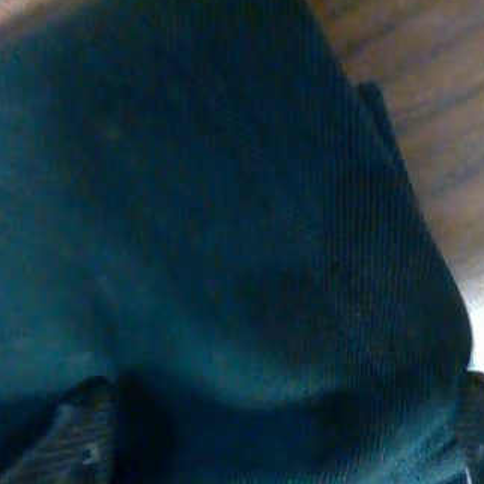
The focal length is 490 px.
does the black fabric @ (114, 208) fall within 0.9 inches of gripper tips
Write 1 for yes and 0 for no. 0
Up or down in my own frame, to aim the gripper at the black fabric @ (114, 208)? up
